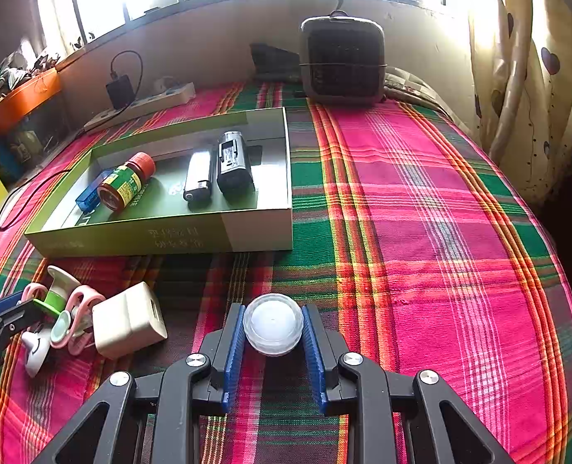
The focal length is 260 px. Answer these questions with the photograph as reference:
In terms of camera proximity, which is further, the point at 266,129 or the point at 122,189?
the point at 266,129

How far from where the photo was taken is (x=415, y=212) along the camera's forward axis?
175 millimetres

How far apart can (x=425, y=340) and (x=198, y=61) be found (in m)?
0.59

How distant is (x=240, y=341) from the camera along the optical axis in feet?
0.31

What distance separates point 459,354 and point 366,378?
0.08m

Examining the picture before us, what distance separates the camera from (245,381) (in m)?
0.11

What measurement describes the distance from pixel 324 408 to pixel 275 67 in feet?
1.73

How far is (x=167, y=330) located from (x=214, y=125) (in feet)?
0.66

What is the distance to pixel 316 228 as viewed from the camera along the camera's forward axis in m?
0.17

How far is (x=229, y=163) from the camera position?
0.628ft

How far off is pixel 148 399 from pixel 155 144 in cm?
26.3

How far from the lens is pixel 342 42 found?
0.851 feet

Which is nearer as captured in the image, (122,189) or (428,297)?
(428,297)

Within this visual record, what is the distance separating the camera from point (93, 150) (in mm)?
239

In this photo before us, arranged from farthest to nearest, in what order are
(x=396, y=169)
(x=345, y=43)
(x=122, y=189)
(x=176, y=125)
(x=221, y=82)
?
(x=221, y=82), (x=345, y=43), (x=176, y=125), (x=396, y=169), (x=122, y=189)

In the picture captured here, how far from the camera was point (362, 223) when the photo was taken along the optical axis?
0.555 ft

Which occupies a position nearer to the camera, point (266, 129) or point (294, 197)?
point (294, 197)

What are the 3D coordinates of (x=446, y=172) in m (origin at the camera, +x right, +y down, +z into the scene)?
(0.158, -0.060, 0.210)

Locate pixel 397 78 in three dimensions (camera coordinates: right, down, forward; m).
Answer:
(0.203, -0.277, 0.366)

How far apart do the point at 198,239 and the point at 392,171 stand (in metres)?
0.17

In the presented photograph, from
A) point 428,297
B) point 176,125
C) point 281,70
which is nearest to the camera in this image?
point 428,297

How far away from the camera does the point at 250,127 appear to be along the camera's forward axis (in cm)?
24.1

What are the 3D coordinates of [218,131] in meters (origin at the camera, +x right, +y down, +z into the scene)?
(-0.068, -0.105, 0.242)
